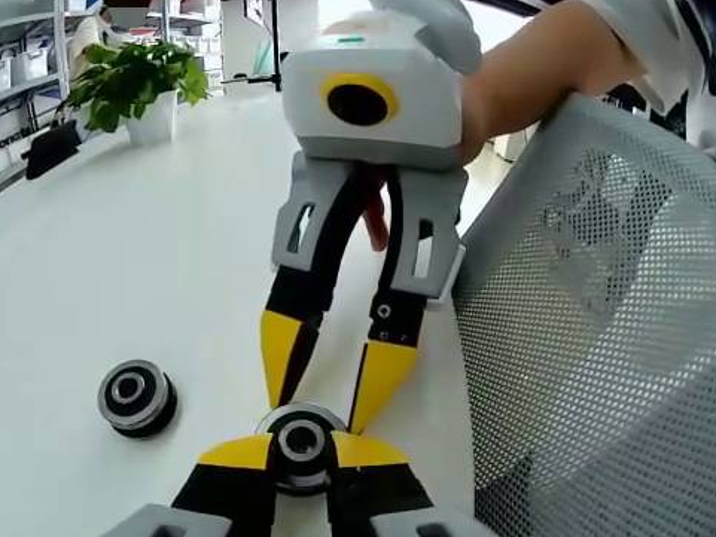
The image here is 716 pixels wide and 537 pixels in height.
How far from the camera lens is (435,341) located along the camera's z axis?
194mm

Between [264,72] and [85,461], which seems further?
[264,72]

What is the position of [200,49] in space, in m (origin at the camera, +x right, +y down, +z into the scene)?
(-1.821, -2.808, 2.884)

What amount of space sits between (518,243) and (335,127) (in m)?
0.17

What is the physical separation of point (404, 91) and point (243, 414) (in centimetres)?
16.0

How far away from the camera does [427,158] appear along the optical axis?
13.1 centimetres

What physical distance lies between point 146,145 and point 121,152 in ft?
0.22

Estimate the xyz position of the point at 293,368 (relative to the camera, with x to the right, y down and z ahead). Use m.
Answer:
(-0.029, 0.047, 0.141)

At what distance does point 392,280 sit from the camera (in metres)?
0.13

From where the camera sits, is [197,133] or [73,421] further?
[197,133]

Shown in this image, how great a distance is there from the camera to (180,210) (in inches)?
12.30

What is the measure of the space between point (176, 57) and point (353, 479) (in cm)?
83.6

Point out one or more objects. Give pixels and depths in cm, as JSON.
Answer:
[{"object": "wheel", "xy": [299, 444], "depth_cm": 11.5}]

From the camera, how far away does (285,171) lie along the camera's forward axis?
1.365ft

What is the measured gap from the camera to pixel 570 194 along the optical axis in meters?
0.18

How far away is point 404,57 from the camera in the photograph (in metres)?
0.09

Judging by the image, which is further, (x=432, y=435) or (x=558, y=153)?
(x=558, y=153)

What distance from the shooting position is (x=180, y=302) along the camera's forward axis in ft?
0.65
